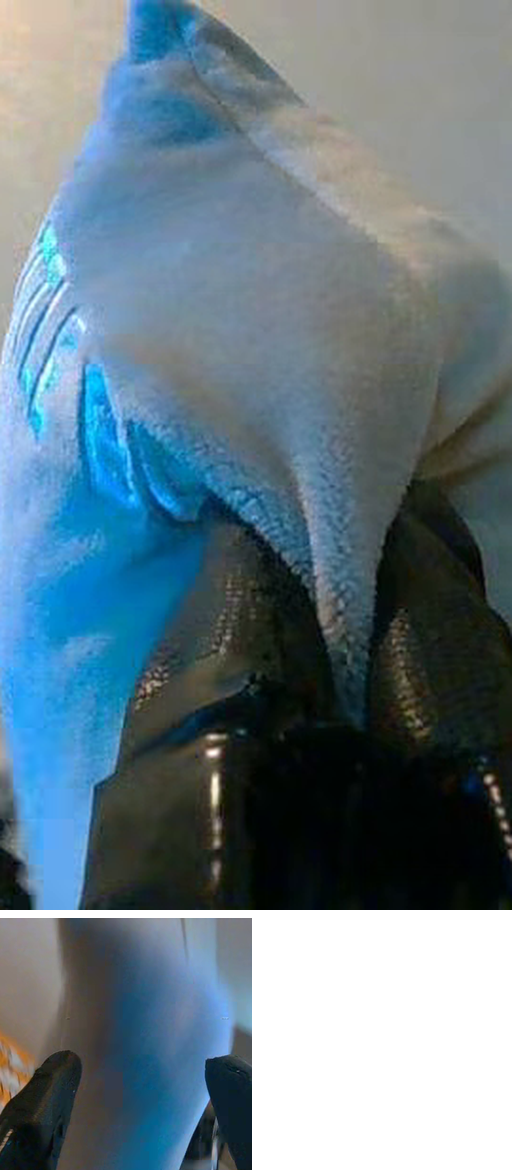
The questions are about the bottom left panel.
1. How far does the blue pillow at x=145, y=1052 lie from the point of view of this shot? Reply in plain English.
The depth of the blue pillow at x=145, y=1052 is 0.099 metres.
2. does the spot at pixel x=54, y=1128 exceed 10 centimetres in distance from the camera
no
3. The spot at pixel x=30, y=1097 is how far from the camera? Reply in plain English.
The depth of the spot at pixel x=30, y=1097 is 0.065 metres.
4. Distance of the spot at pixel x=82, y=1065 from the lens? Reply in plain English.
The camera is separated from the spot at pixel x=82, y=1065 by 0.100 metres.
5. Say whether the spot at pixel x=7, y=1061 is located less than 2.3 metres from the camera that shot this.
yes
